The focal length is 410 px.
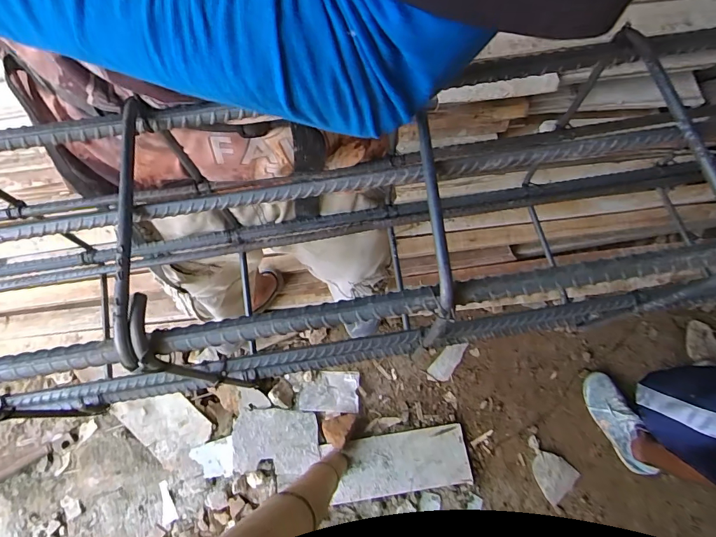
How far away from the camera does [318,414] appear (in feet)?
3.961

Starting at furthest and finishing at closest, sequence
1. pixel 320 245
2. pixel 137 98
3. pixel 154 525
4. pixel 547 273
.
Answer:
pixel 154 525, pixel 320 245, pixel 137 98, pixel 547 273

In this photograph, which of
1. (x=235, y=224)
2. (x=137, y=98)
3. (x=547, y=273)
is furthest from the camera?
(x=235, y=224)

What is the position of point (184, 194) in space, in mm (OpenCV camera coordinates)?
(-148, -63, 352)

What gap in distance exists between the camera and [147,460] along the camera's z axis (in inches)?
45.13

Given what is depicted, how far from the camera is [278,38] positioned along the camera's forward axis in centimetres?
15.2

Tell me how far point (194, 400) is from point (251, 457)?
23.6cm

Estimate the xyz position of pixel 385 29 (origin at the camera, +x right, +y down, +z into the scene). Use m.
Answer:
(0.010, -0.089, 0.153)

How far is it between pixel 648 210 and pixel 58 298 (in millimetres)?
1796

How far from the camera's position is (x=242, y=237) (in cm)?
43.8

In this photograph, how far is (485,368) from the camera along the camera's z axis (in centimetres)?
125.1

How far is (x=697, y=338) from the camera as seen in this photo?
4.231 feet

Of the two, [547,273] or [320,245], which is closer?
[547,273]

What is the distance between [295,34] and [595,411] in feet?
4.411

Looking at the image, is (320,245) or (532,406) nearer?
(320,245)

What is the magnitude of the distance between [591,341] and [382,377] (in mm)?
671

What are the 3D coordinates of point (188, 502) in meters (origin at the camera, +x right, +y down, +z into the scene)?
(-0.457, 0.630, 1.110)

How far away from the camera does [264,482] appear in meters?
1.129

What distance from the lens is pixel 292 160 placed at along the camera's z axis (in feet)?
1.037

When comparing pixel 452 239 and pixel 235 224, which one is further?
pixel 452 239

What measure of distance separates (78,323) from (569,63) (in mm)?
1360

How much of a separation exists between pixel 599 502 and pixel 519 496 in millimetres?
220

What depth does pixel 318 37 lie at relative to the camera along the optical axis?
0.508 feet
